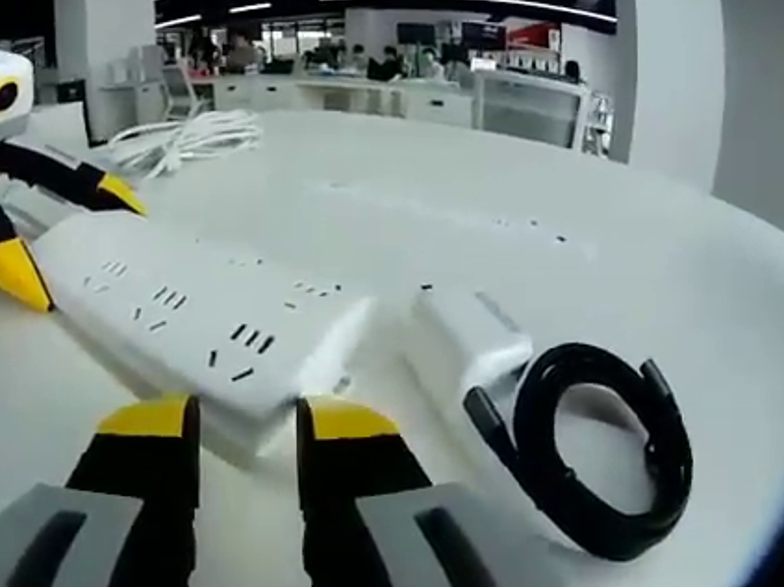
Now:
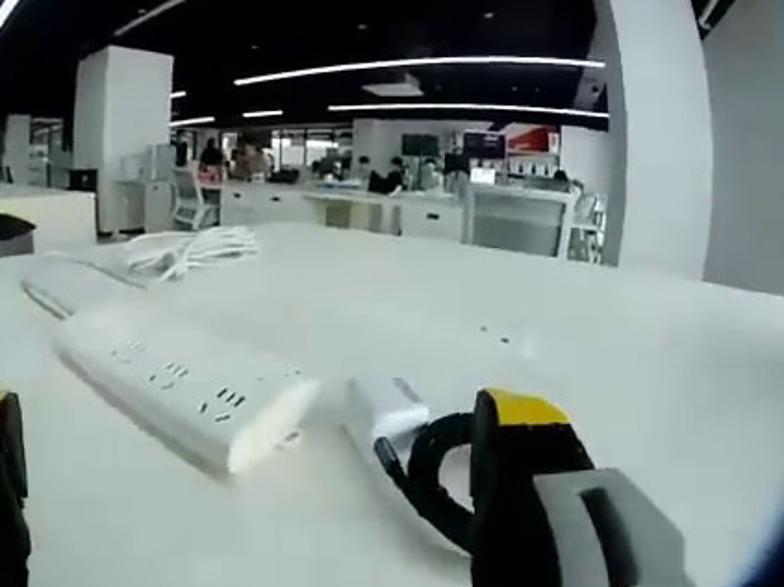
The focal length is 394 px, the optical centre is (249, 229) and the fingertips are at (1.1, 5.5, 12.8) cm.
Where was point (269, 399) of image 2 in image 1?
[311, 341]
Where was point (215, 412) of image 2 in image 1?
[231, 363]
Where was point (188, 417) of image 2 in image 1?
[191, 372]
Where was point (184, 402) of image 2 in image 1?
[184, 349]
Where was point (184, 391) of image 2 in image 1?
[183, 331]
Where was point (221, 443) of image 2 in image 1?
[244, 413]
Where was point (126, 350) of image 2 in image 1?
[103, 274]
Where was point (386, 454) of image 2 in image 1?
[485, 414]
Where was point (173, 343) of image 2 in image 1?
[167, 264]
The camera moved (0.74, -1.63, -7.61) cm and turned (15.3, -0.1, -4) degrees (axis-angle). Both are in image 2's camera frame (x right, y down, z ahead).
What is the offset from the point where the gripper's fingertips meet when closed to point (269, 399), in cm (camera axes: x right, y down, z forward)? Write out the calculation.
Same point in image 1: (311, 341)
Lens distortion: too large to triangulate
Depth by eye ~ 19.8 cm
Right of the camera ~ 1.1 cm
Down from the camera ~ 9.1 cm
Offset = (right, down, depth) - fingertips = (1.1, 9.1, 19.8) - (1.1, 5.5, 12.8) = (0.0, 3.6, 7.0) cm
Is that point where the fingertips would close? no
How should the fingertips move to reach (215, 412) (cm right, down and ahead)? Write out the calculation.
Same point in image 1: (231, 363)
Lens distortion: too large to triangulate
Depth by eye ~ 19.1 cm
Right of the camera ~ -1.8 cm
Down from the camera ~ 9.6 cm
Offset = (right, down, depth) - fingertips = (-1.8, 9.6, 19.1) - (1.1, 5.5, 12.8) = (-2.9, 4.1, 6.3) cm
Is that point where the fingertips would close? no
